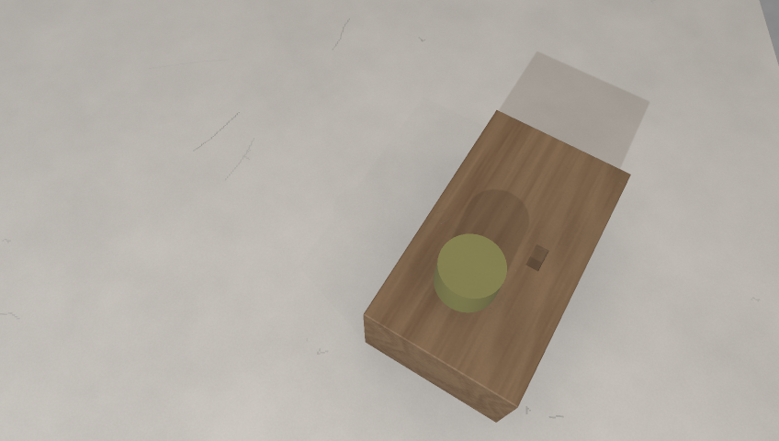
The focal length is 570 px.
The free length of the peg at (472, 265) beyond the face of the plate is 0.017m.
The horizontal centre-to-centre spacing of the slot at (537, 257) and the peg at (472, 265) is 0.033m.
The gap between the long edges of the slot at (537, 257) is 0.006m.
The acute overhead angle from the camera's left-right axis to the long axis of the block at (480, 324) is 59 deg.
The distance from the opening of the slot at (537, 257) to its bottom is 0.003m.
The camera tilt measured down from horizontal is 63 deg.
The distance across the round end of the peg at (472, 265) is 0.027m.
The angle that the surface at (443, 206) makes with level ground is 0 deg.
